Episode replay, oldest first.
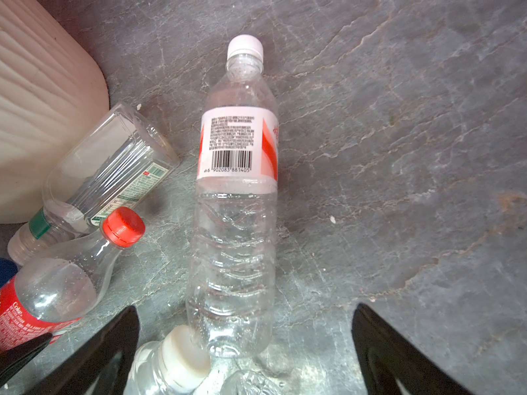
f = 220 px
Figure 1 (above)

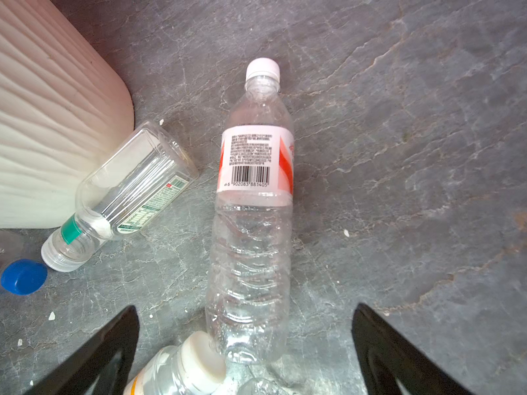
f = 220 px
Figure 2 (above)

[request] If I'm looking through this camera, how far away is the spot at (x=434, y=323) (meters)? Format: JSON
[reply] {"value_m": 0.186}
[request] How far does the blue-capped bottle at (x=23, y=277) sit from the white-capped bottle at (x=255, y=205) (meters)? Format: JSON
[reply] {"value_m": 0.243}
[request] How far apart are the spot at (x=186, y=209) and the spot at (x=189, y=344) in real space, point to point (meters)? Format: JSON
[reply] {"value_m": 0.116}
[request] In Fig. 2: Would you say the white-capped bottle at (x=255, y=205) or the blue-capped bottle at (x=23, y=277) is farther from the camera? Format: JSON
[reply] {"value": "blue-capped bottle"}
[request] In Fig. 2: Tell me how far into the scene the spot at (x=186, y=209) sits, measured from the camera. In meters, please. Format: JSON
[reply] {"value_m": 0.232}
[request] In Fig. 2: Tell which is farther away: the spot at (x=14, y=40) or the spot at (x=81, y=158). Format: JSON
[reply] {"value": "spot at (x=81, y=158)"}
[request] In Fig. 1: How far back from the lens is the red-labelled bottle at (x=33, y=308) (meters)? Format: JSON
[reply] {"value_m": 0.144}
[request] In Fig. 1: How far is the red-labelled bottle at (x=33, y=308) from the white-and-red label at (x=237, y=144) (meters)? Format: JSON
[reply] {"value_m": 0.182}
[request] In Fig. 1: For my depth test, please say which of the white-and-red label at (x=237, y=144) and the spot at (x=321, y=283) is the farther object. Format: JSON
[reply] {"value": "spot at (x=321, y=283)"}
